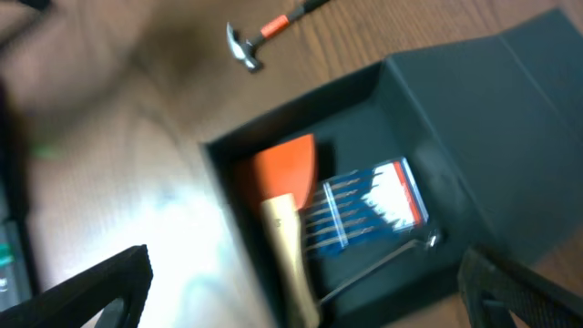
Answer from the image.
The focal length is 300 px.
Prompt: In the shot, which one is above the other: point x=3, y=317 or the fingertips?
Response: The fingertips appear above point x=3, y=317 in the shot.

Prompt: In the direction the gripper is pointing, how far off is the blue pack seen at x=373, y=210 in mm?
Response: Around 182 millimeters forward.

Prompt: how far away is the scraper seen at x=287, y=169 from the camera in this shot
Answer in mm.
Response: It's about 293 millimeters away.

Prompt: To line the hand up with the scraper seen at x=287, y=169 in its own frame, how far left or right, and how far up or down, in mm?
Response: Move 3 millimeters to the left and 56 millimeters down.

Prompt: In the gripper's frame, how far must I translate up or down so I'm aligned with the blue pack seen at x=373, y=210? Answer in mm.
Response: Shift 97 millimeters down.

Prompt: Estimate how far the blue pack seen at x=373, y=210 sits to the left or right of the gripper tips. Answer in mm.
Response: 85 millimeters to the right, more or less.

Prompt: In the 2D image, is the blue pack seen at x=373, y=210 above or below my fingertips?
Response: The blue pack seen at x=373, y=210 appears above the fingertips in the 2D image.

